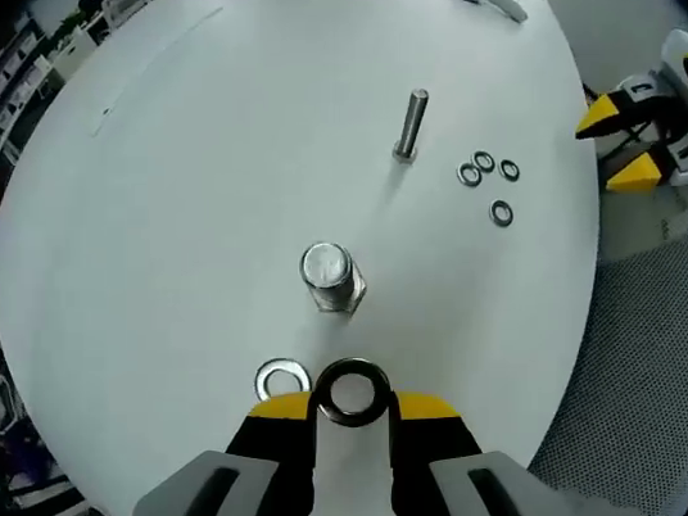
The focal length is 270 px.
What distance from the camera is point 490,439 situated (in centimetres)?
13.5

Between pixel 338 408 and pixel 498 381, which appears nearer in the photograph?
pixel 338 408

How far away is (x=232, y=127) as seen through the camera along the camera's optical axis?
0.643ft

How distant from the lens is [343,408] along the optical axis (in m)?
0.146

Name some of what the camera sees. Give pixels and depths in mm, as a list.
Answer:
- dark washer [352,392]: 148 mm
- slimmer bolt [410,123]: 144 mm
- thick threaded stud [333,275]: 97 mm
- round white table [154,191]: 186 mm

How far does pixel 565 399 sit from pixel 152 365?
31.8 cm

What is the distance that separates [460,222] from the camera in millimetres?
170

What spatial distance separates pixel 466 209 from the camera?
0.564ft

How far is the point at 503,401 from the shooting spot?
141mm

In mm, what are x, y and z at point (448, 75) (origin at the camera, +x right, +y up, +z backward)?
(99, 179, -206)

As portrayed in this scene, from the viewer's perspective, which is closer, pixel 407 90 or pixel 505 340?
pixel 505 340

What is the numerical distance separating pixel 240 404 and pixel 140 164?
23.0 centimetres

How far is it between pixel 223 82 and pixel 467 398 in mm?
340

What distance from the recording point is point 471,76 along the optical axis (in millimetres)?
206

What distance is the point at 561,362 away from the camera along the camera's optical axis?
0.143 m

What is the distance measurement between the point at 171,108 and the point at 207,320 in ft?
0.736

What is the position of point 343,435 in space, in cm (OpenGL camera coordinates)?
(-0.1, -10.9, -14.2)

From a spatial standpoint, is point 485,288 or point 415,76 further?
point 415,76
